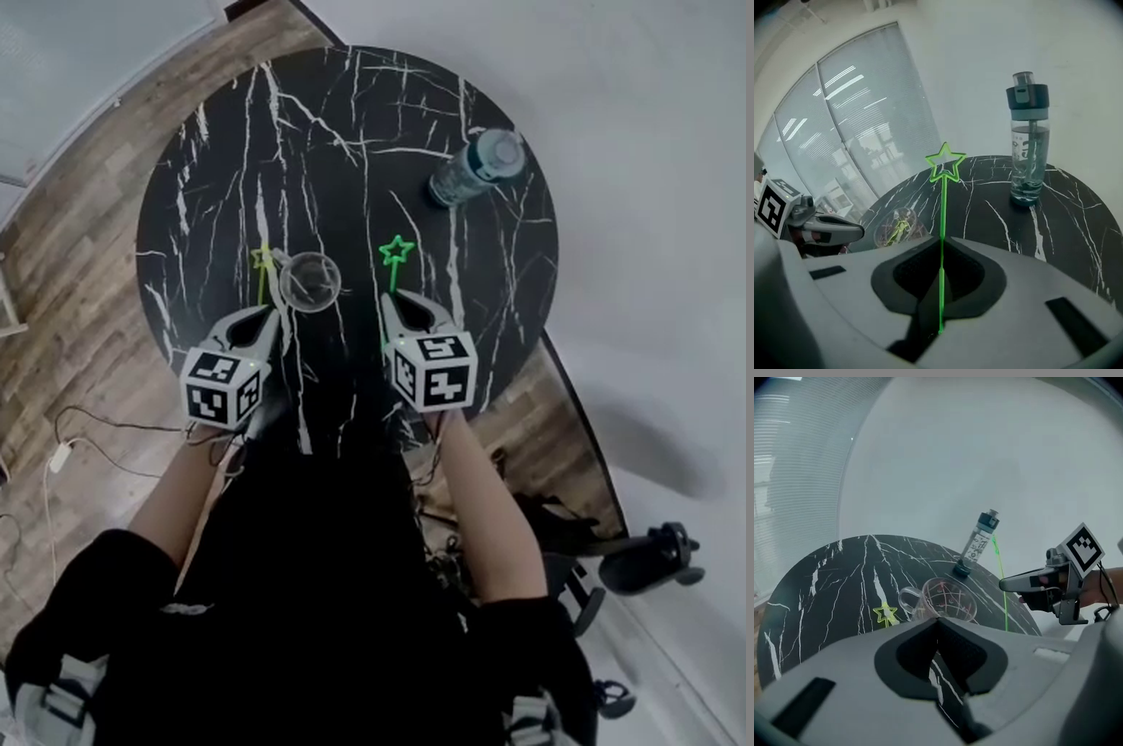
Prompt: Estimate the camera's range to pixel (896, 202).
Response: 41.2 cm

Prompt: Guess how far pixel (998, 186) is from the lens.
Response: 29.8 cm

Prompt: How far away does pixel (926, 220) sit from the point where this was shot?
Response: 28.6 cm

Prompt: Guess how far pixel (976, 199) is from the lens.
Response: 28.9 cm

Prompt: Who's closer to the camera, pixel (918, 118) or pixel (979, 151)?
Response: pixel (918, 118)

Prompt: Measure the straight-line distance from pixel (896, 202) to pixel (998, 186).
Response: 36.8 cm

